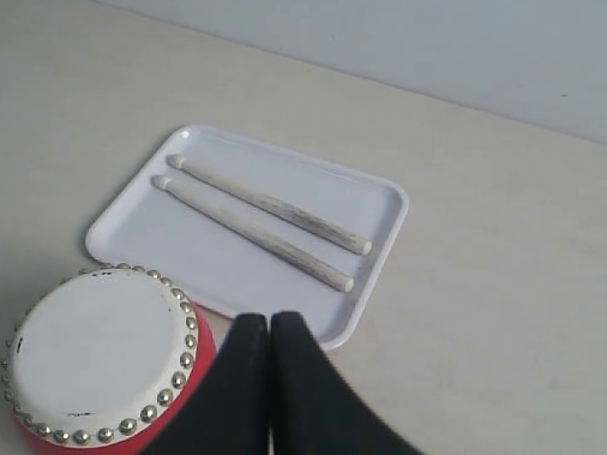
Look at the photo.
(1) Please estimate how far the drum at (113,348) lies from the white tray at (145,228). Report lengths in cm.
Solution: 21.0 cm
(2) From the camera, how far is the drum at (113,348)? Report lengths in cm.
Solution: 37.3 cm
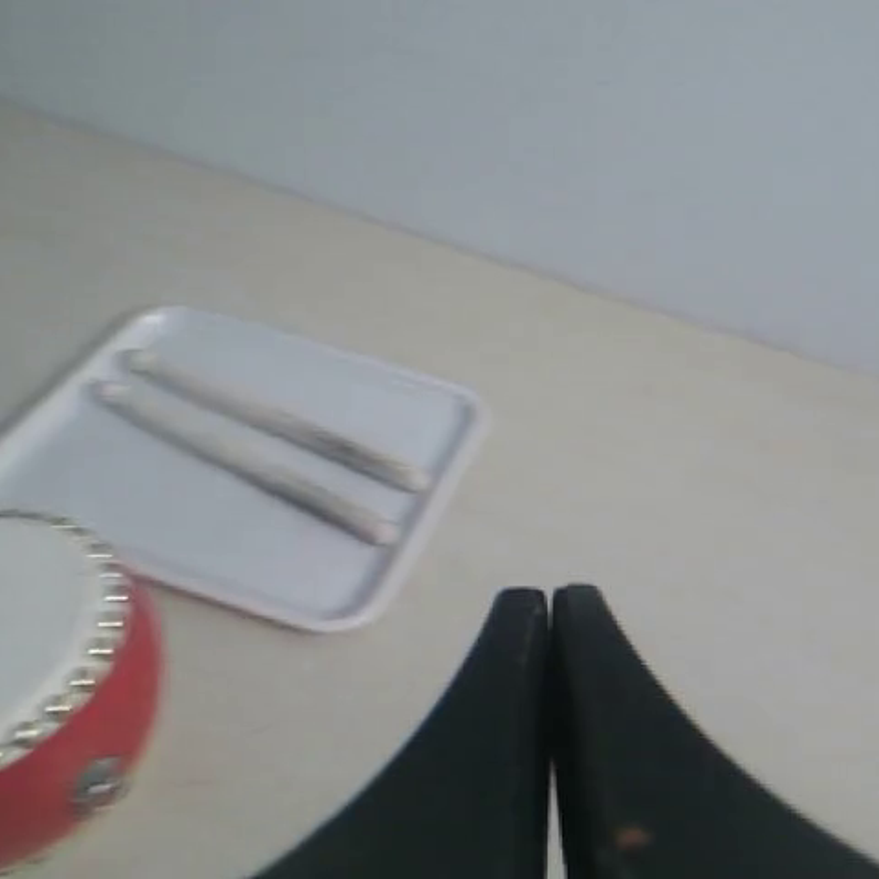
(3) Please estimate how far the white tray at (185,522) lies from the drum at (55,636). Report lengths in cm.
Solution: 16.7 cm
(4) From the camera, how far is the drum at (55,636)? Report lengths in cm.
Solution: 35.9 cm
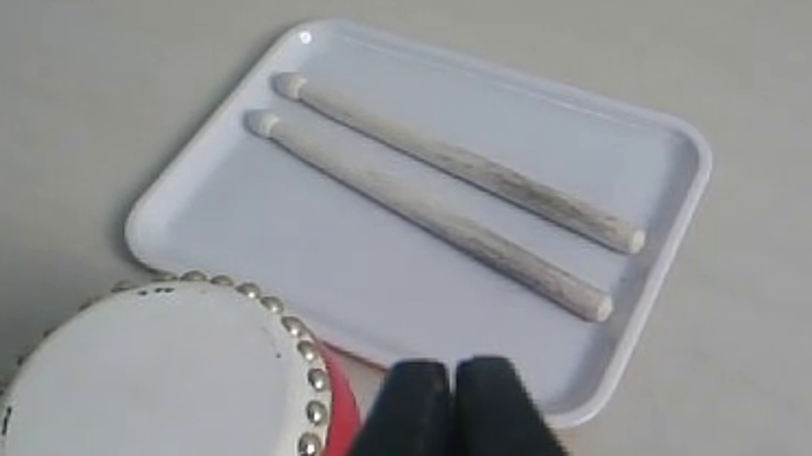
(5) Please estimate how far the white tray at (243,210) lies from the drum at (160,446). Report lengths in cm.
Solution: 21.3 cm
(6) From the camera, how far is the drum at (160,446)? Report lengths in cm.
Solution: 36.9 cm
